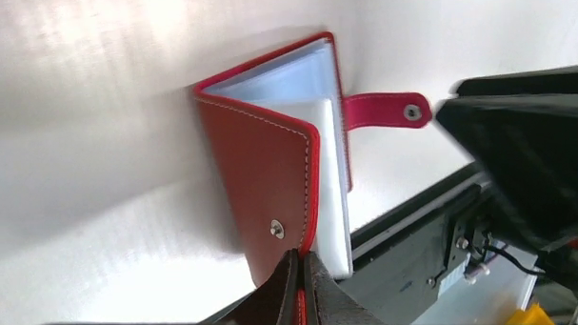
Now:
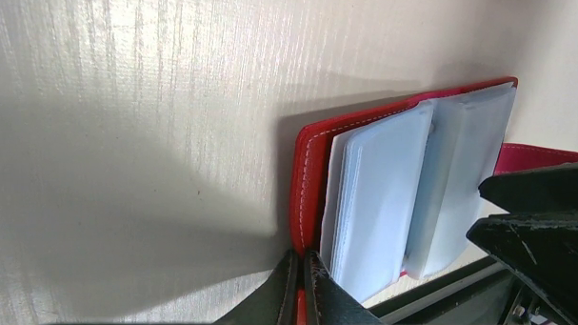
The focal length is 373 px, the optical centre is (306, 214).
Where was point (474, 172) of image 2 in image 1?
hidden
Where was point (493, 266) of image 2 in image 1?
[414, 212]
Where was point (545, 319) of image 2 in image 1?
[503, 244]
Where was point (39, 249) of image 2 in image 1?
out of view
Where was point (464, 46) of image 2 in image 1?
[226, 55]
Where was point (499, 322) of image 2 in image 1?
[445, 258]
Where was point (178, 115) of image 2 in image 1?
out of view
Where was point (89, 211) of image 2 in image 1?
out of view
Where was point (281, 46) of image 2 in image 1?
out of view
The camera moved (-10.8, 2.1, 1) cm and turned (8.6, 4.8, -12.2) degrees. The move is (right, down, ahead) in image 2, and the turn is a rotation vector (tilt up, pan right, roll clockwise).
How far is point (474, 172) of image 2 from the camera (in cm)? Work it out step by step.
In image 1: hidden, so can't triangulate
Estimated depth ≈ 19.1 cm
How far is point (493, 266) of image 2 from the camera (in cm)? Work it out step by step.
In image 1: (414, 212)
Lens distortion: small
Without the rotation = (414, 212) rotated by (-8.6, -4.8, 12.2) degrees = (374, 287)
Parallax in x = 374 - 493 = -119 px
Pixels from centre = 374 - 306 = 68 px
Depth = (focal length · move right - pixels from centre · move ahead) / parallax = (373 · (-10.8) - 68 · 1) / (-119) = (-4028.4 - 68) / (-119) = -4096.4 / (-119) = 34.4 cm
